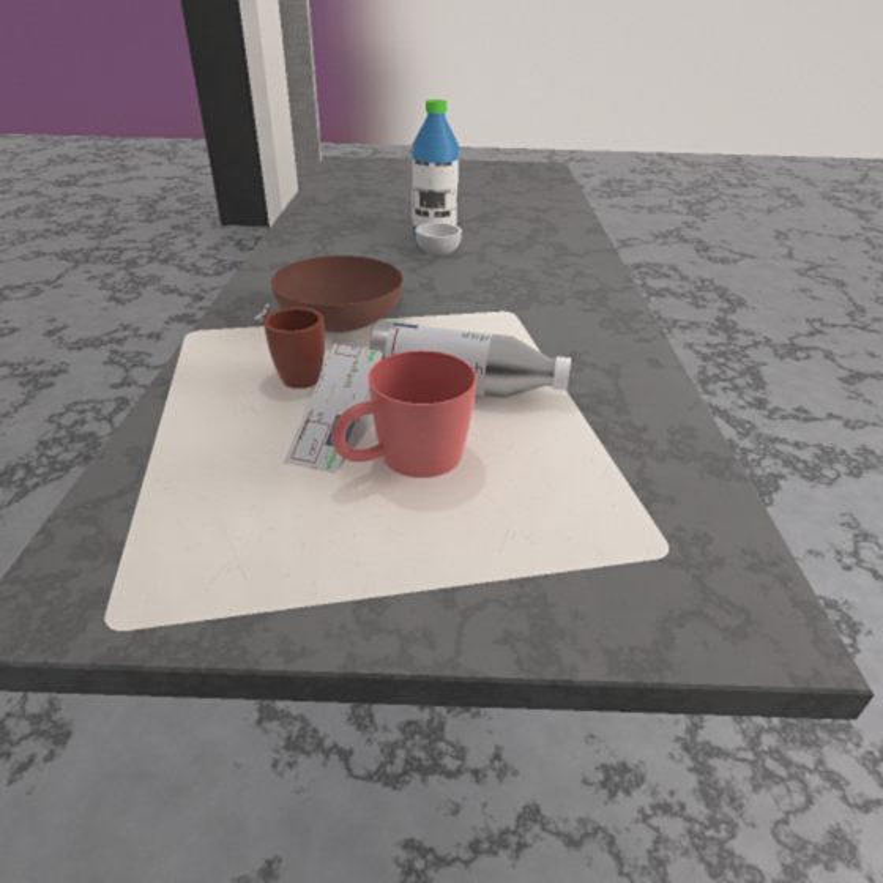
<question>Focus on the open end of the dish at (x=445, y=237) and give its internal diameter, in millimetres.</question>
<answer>58 millimetres.</answer>
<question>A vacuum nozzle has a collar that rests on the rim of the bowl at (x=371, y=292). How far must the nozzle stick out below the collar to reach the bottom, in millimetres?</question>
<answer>49 millimetres.</answer>
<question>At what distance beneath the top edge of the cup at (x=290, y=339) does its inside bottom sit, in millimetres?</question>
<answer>59 millimetres.</answer>
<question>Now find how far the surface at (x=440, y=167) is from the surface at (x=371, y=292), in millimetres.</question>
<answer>273 millimetres.</answer>
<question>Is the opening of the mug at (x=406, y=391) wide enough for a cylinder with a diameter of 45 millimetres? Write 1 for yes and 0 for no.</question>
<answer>1</answer>
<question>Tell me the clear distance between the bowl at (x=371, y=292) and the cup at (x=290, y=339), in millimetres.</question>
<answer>38 millimetres.</answer>
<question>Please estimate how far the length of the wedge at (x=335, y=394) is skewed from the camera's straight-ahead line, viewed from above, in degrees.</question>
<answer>15°.</answer>
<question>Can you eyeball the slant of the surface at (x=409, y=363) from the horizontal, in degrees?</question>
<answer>88°.</answer>
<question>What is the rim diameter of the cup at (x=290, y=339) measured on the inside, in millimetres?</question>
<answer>46 millimetres.</answer>
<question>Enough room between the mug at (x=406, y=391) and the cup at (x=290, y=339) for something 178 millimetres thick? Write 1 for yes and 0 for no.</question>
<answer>0</answer>
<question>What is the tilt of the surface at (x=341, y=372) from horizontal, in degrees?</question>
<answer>26°.</answer>
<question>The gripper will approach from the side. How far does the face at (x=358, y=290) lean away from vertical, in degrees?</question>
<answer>50°.</answer>
